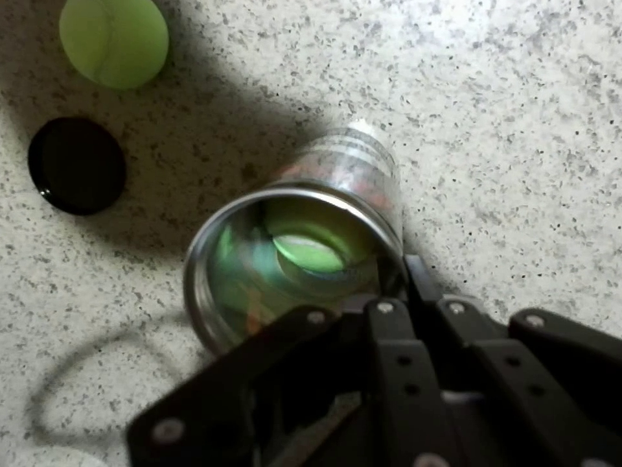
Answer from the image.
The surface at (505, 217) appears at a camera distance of 36.1 cm.
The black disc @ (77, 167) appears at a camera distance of 37.5 cm.
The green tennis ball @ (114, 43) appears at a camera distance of 29.5 cm.
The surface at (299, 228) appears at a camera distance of 20.7 cm.
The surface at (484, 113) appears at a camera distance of 34.2 cm.
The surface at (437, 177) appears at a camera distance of 35.8 cm.
